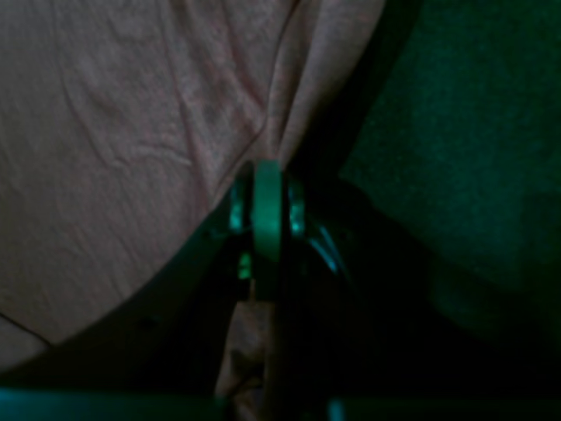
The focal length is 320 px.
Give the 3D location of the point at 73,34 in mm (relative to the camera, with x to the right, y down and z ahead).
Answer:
(-110, -93, 167)

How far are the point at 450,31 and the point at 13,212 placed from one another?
264 millimetres

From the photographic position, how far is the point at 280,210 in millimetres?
90

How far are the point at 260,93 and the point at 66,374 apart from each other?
0.336ft

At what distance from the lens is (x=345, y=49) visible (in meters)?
0.10

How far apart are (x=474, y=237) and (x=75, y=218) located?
0.633ft

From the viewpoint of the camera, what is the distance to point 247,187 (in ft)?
0.31

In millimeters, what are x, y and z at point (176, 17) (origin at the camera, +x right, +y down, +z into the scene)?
(-44, -81, 134)

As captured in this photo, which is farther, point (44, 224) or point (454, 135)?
point (44, 224)

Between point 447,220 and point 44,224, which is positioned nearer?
point 447,220

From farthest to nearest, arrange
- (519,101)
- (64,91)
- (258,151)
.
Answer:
(64,91) → (258,151) → (519,101)

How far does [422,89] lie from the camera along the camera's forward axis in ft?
0.31

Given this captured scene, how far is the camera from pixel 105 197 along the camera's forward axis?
165mm

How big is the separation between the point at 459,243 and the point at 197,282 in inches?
2.93

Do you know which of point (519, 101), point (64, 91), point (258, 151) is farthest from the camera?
point (64, 91)

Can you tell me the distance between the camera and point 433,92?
0.306 ft

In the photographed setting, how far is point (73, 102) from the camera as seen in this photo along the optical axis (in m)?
0.17

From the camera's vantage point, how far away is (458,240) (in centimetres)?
9.4

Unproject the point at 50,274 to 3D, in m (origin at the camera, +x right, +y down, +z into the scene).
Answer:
(-0.144, 0.040, 0.197)

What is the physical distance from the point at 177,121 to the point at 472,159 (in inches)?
4.43

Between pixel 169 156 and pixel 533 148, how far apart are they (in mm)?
130

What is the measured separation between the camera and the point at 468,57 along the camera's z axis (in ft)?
0.29

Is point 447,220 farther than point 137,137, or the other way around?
point 137,137
